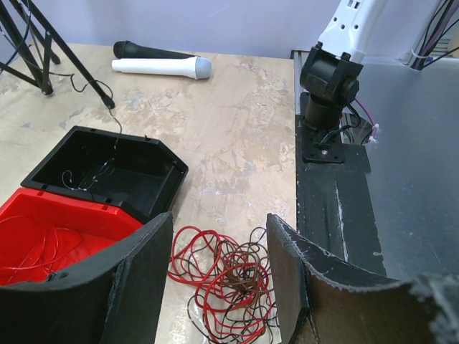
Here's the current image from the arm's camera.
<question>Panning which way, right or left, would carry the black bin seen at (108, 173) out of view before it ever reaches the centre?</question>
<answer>right</answer>
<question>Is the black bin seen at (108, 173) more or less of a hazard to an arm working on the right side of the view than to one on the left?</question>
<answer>less</answer>
